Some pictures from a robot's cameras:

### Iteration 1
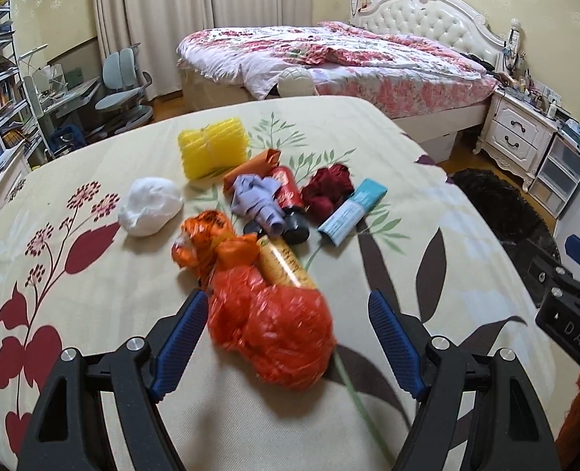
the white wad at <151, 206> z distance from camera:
7 inches
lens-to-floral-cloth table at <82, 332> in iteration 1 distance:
5 inches

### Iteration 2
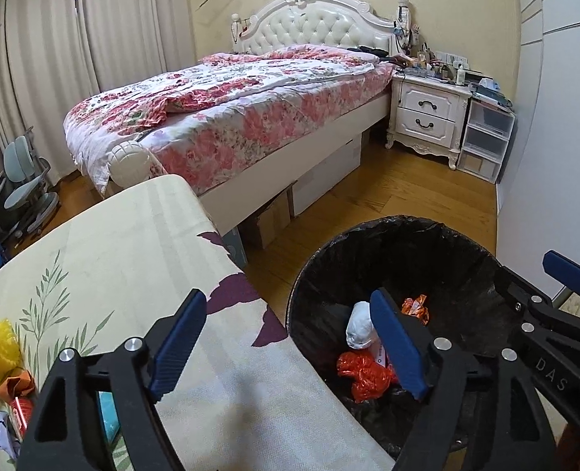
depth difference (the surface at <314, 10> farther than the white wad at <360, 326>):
50 inches
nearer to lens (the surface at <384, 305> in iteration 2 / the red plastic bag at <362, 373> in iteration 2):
the surface at <384, 305> in iteration 2
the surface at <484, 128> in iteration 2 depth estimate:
46 inches
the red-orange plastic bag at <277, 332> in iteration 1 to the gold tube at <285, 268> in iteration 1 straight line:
2 inches
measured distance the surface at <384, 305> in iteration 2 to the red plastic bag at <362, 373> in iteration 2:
8 inches
